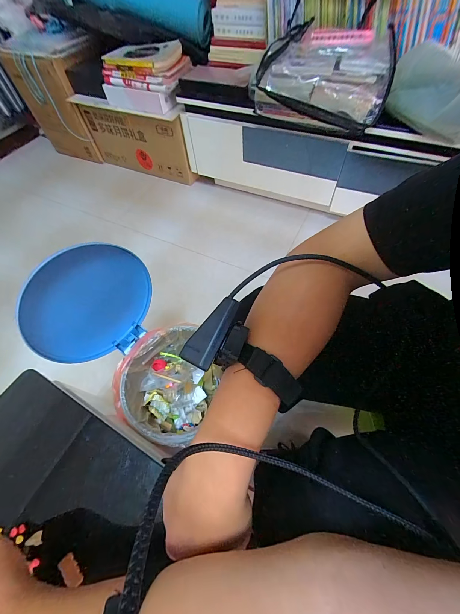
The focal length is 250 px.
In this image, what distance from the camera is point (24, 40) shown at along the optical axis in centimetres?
109.5

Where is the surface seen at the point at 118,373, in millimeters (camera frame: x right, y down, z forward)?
(-224, 133, 493)

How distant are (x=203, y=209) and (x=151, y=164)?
15.49 inches

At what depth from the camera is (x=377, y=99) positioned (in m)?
0.689

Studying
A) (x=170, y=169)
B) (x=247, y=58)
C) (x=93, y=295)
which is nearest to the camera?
(x=93, y=295)

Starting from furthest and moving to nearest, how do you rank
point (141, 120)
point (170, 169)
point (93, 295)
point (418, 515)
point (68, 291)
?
1. point (170, 169)
2. point (141, 120)
3. point (93, 295)
4. point (68, 291)
5. point (418, 515)

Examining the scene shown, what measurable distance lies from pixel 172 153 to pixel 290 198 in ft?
1.860

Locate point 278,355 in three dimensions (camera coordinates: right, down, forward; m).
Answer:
(0.043, 0.044, 0.219)

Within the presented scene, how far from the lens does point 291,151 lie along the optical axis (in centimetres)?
88.1

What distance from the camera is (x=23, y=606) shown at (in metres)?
0.185

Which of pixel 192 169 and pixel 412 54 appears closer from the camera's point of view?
pixel 412 54

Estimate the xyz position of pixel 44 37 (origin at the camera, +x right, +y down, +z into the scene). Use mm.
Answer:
(-811, -1179, 1072)

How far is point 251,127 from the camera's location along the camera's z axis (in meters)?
0.876

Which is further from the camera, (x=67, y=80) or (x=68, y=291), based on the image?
(x=67, y=80)

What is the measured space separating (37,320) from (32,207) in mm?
1211

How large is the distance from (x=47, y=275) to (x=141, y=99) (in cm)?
95.0

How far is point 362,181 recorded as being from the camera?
90.8 centimetres

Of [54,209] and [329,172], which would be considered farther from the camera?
[54,209]

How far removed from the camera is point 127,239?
3.537ft

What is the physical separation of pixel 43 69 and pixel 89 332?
136.8cm

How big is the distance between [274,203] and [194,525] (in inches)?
45.66

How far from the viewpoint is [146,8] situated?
0.875 metres

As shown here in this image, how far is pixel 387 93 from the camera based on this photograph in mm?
688
